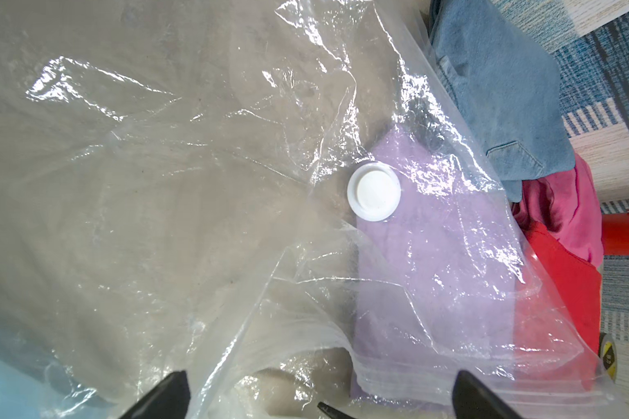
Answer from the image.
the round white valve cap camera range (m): 0.28
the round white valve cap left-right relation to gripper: right
